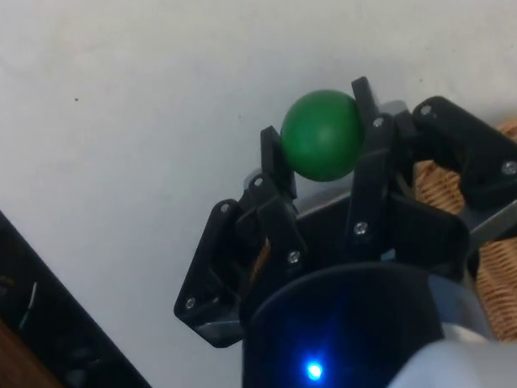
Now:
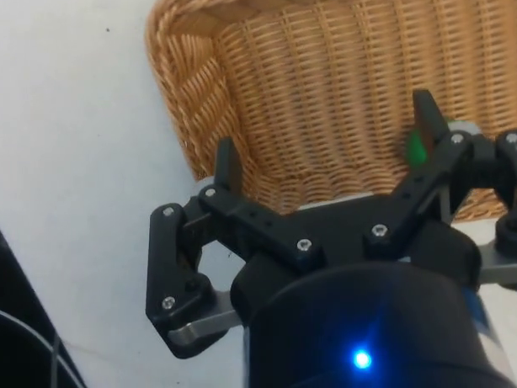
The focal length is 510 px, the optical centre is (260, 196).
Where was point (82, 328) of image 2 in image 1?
out of view
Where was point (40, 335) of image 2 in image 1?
out of view
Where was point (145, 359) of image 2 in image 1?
out of view
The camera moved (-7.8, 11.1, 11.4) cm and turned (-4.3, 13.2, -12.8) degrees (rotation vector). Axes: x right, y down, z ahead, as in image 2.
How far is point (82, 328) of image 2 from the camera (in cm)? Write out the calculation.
Same point in image 1: out of view, so can't triangulate
Depth ≈ 57.6 cm
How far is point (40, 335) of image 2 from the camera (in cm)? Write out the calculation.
Same point in image 1: out of view, so can't triangulate
Depth ≈ 63.0 cm
